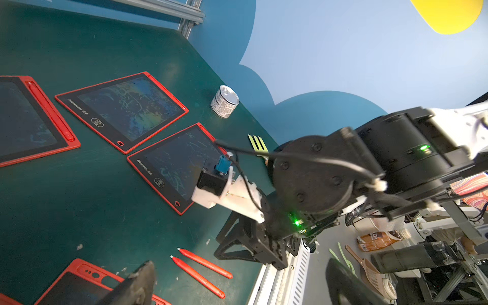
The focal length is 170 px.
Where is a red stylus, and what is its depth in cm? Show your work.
Position in the image: (185, 252)
Opposite edges: (177, 248), (233, 277)
Span in pixels = sqrt((233 - 177)^2 + (277 - 248)^2) = 63 px
Physical span: about 11.6 cm
Distance = focal length * physical span / span in pixels = 170 * 11.6 / 63 = 31.3 cm
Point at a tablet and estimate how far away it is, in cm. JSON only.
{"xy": [127, 108], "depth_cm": 36.2}
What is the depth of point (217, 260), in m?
0.322
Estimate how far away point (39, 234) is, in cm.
20.8
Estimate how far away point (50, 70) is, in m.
0.308
